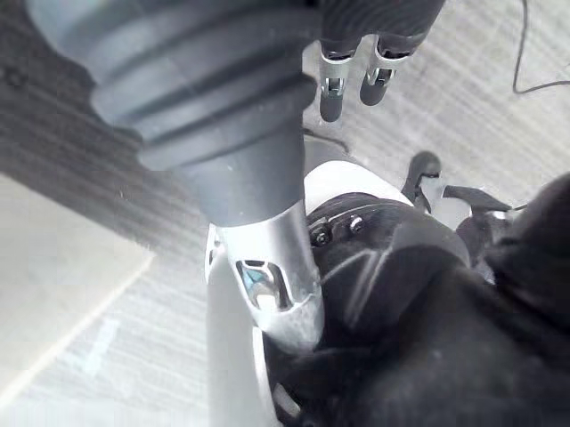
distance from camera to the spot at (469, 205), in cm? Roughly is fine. The spot at (469, 205) sits about 45 centimetres away.
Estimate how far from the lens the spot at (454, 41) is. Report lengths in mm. 512 millimetres.
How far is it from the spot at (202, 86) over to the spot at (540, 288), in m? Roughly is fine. Around 0.08 metres, point to point.
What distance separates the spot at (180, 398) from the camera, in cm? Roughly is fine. Maybe 75 centimetres.
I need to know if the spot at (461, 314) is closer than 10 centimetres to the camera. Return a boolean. true
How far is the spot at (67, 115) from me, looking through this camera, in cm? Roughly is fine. I'd say 56 centimetres.
